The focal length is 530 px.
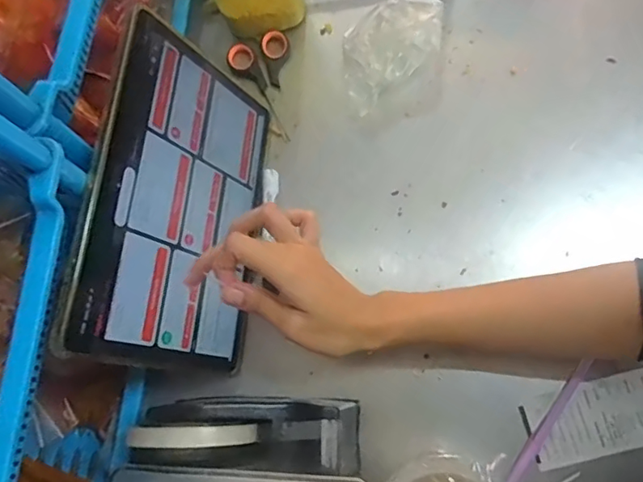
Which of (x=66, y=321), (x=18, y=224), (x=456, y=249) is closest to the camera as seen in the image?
(x=66, y=321)

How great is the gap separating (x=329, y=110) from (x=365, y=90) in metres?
0.04

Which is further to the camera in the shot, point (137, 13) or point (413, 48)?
point (413, 48)

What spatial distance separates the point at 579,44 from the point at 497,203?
17.7 cm

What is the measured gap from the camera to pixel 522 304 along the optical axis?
37.9 cm

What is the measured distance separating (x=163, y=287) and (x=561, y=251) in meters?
0.33

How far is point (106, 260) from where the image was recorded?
368 mm

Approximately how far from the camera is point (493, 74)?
508 mm

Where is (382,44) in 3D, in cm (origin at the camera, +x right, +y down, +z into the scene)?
(6.0, -18.7, 50.6)

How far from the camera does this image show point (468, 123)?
49.8 cm

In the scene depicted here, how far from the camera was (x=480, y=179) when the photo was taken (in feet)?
1.58

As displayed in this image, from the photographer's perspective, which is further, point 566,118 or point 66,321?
point 566,118

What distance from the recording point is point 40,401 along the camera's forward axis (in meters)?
0.47

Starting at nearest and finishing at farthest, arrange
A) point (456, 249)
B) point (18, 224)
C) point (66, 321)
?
point (66, 321), point (18, 224), point (456, 249)

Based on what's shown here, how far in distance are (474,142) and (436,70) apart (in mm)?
88

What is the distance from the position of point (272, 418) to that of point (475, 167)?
0.927ft

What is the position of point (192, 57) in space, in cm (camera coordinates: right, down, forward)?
(-10.4, -15.0, 44.5)

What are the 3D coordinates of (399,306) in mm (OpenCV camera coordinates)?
(59, 49, 391)

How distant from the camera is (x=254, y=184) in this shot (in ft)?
1.65

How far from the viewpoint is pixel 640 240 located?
17.29 inches

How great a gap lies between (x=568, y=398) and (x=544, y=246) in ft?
0.42

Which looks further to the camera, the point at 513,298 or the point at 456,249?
the point at 456,249

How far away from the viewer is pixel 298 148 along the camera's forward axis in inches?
20.61
